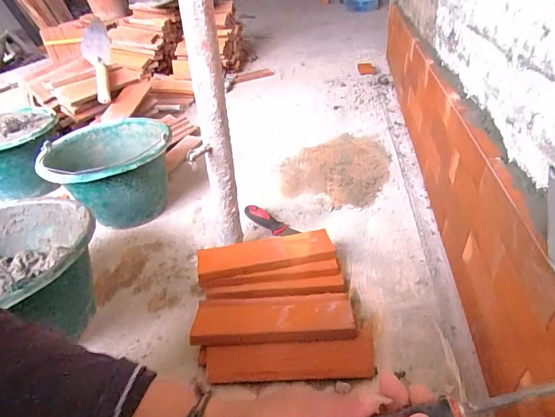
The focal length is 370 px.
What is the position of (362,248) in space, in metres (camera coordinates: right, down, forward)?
(0.167, 0.078, 0.708)

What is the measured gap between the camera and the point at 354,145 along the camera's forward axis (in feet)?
3.494

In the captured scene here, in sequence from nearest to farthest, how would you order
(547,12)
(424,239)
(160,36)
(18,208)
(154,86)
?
(547,12) < (18,208) < (424,239) < (154,86) < (160,36)

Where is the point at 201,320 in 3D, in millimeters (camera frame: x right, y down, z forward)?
(-107, 159, 526)

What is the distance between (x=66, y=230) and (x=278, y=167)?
526 mm

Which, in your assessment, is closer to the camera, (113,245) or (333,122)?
(113,245)

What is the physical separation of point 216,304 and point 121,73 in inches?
35.18

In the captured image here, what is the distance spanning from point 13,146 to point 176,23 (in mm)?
1091

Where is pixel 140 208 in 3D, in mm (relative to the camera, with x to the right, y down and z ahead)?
(-292, 1, 807)

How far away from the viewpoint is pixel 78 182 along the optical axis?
71.4cm

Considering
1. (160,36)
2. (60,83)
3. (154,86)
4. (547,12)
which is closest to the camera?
(547,12)

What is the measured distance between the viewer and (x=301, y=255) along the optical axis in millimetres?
615

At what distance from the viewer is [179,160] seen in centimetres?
108.1

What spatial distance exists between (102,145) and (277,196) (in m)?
0.450

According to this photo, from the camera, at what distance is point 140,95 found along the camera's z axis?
3.833ft

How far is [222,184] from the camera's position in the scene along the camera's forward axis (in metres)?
0.611

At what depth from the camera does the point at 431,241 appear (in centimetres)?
71.5

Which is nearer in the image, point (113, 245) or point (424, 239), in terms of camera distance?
point (424, 239)

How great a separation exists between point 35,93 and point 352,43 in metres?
1.471

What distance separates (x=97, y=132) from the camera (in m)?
0.912

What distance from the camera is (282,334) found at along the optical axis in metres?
0.511

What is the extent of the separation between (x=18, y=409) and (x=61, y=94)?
3.398 ft
